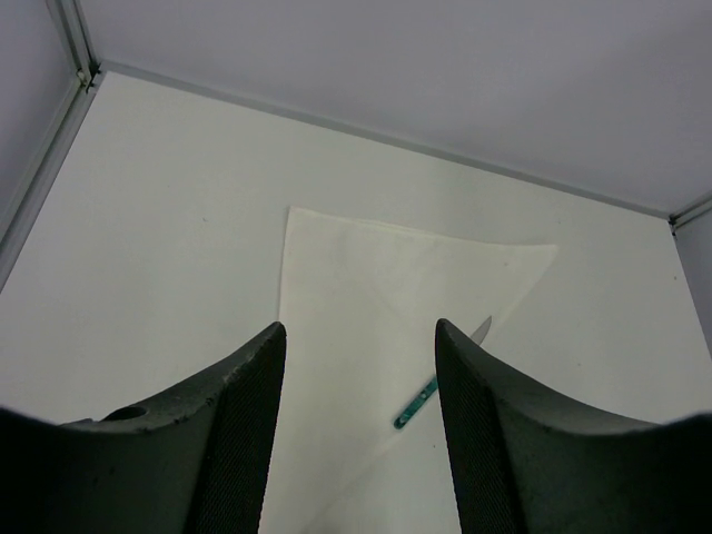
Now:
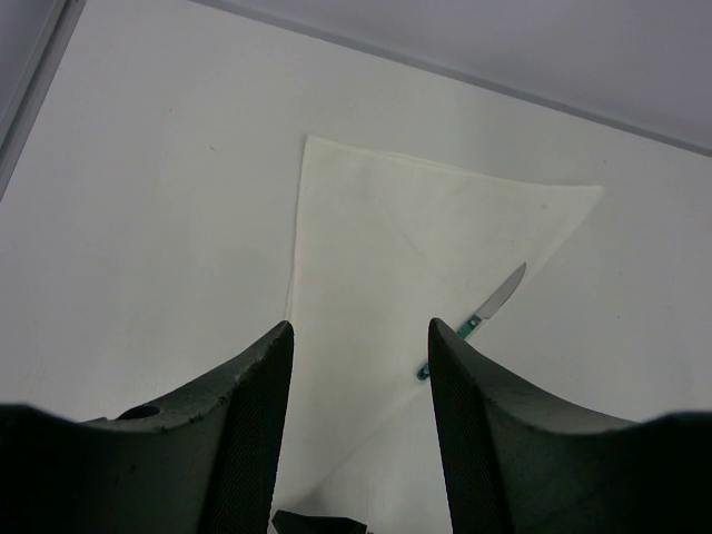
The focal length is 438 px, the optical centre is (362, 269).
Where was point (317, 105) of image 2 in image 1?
[299, 179]
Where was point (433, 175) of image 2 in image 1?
[404, 239]
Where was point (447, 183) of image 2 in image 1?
[417, 245]
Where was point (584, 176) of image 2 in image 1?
[541, 236]
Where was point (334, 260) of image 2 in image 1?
[316, 319]
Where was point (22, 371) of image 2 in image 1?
hidden
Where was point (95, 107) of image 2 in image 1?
[100, 186]
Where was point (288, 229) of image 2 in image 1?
[274, 292]
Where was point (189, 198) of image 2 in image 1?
[184, 265]
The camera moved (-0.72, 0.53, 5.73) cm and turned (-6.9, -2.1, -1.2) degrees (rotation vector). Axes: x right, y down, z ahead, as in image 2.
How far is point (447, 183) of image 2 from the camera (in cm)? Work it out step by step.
In image 1: (417, 245)
Lens distortion: small
Without the rotation = (417, 245) rotated by (6.9, 2.1, 1.2) degrees = (435, 193)
Parallax in x = 435 - 447 = -12 px
Pixels from centre = 435 - 362 = 73 px
Depth = (focal length * move right - pixels from centre * move ahead) / parallax = (438 * (-0.72) - 73 * 5.73) / (-12) = (-315.36 - 418.29) / (-12) = -733.65 / (-12) = 61.1 cm
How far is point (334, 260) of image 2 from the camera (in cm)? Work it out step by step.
In image 1: (316, 319)
Lens distortion: small
Without the rotation = (316, 319) rotated by (6.9, 2.1, 1.2) degrees = (332, 265)
Parallax in y = 265 - 260 = 5 px, too small to triangulate
Depth ~ 53.9 cm
